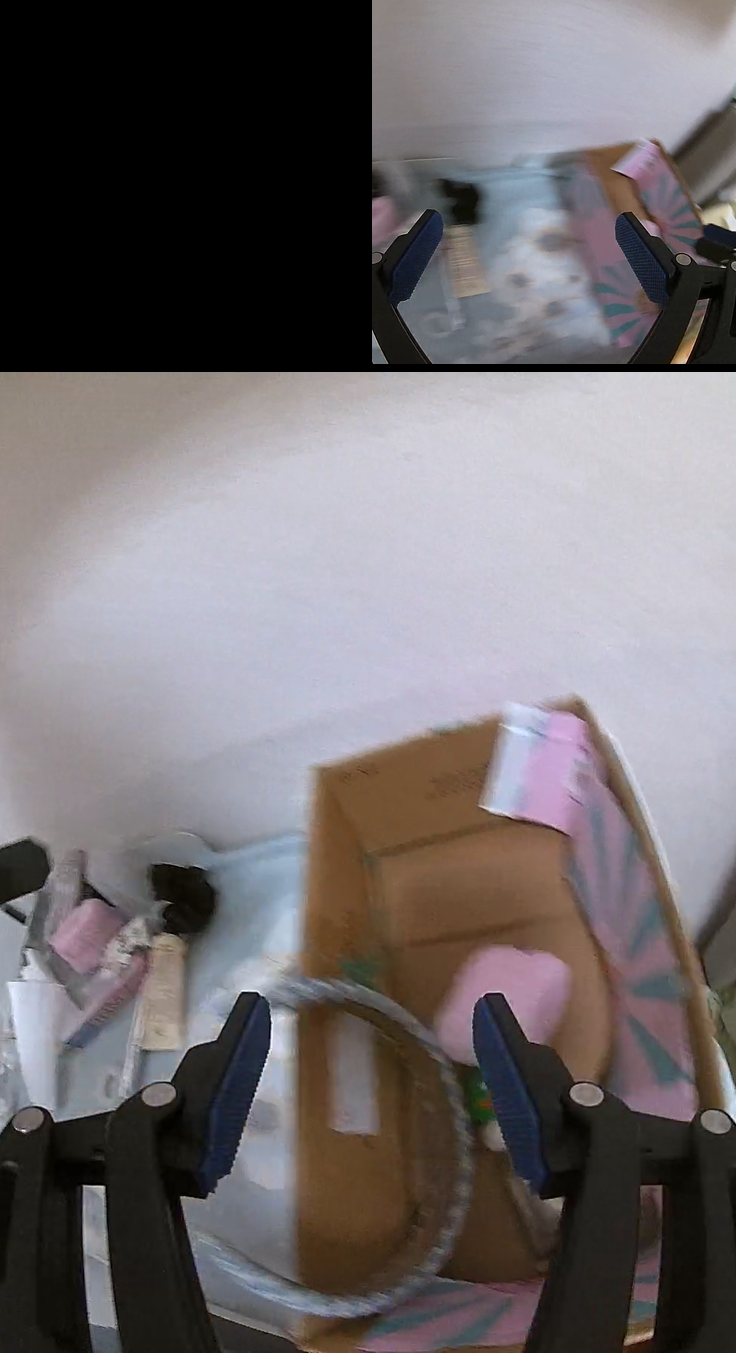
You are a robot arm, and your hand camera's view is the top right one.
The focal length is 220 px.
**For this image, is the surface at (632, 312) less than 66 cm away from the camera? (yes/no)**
Yes

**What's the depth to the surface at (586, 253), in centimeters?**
34.6

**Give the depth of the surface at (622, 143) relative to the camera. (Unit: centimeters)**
40.8

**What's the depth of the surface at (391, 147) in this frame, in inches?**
9.8

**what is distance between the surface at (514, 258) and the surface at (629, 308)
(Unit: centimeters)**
19.7

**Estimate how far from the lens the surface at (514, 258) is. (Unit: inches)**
12.1

